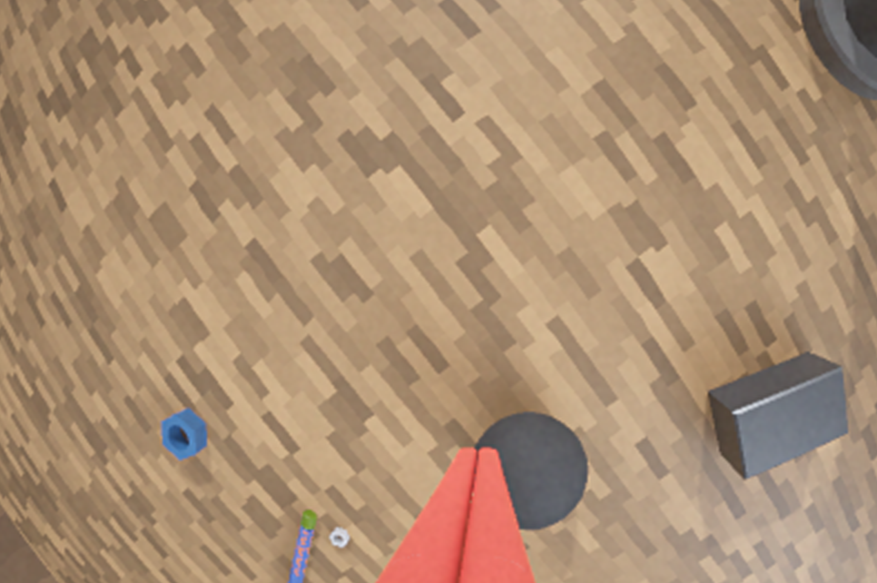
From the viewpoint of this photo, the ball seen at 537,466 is 210 millimeters away.
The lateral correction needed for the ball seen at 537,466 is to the right.
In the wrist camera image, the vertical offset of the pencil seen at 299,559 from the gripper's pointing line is 121 millimeters down.
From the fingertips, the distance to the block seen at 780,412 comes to 157 millimeters.
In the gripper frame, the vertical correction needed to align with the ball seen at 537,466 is 29 millimeters down.
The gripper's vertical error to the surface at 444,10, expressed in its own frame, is 183 millimeters up.
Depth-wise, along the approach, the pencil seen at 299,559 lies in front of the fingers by 89 millimeters.
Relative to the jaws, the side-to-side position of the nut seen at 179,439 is 190 millimeters left.
